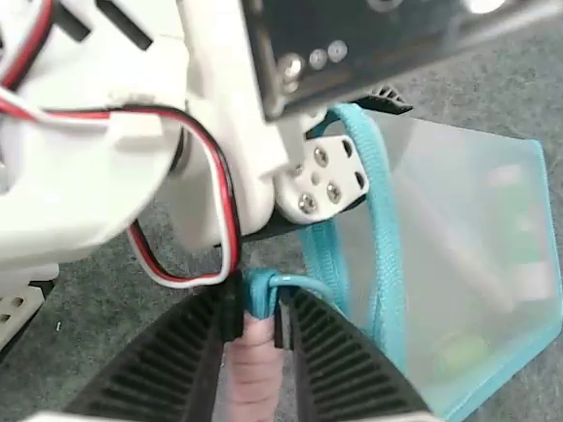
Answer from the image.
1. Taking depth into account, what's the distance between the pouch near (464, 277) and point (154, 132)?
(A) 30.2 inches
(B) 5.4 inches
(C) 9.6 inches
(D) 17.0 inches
(C) 9.6 inches
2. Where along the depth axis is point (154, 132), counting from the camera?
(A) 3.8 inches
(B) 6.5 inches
(A) 3.8 inches
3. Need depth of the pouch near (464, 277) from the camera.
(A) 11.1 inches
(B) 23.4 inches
(A) 11.1 inches
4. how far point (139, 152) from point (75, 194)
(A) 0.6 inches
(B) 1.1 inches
(A) 0.6 inches
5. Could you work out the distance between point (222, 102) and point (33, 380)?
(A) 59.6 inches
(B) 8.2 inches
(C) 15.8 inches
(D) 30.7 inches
(B) 8.2 inches
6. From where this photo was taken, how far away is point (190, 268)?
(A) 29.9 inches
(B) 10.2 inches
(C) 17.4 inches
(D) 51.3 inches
(B) 10.2 inches
